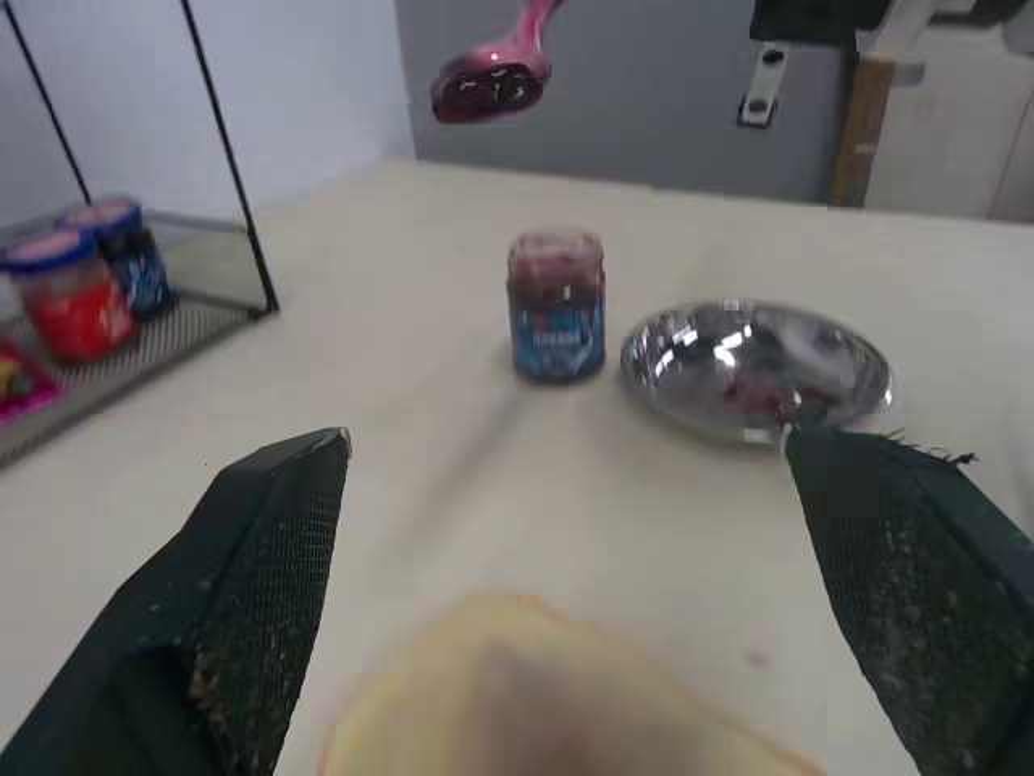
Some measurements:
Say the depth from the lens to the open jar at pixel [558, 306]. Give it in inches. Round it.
Approximately 14in
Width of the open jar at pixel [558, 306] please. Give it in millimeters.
Approximately 53mm
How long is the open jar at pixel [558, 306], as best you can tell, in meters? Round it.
Approximately 0.09m
